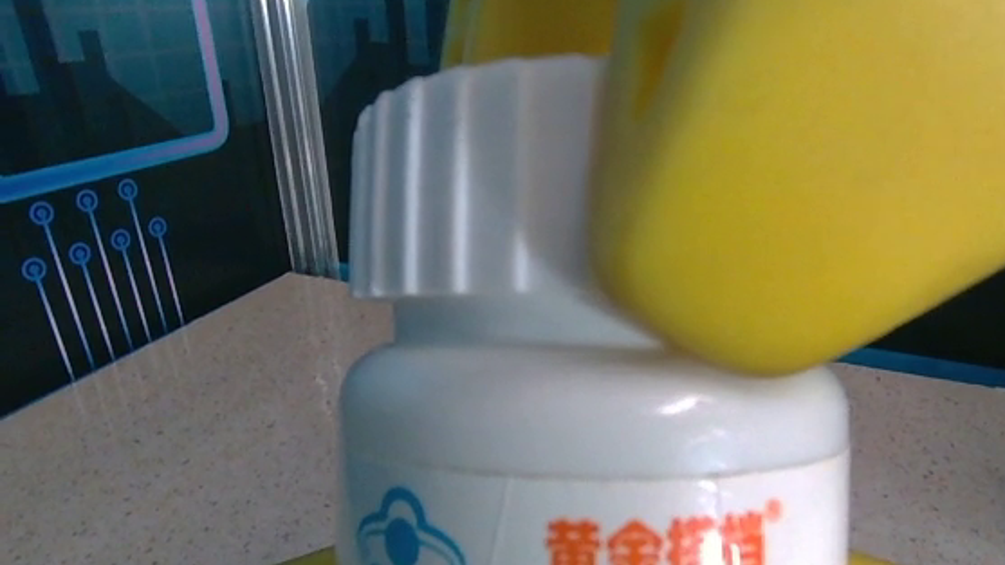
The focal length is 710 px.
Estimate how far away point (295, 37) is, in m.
0.697
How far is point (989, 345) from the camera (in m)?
0.596
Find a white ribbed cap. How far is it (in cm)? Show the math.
Position in the image: (471, 157)
Edge pixels: (476, 67), (476, 295)
Span in the image = 295 - 67 = 228 px
Real span: about 1.5 cm
Depth = focal length * real span / span in the image = 710 * 1.5 / 228 = 4.7 cm
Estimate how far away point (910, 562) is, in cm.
38.2
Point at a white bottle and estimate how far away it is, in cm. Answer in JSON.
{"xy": [590, 529], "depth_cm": 4.7}
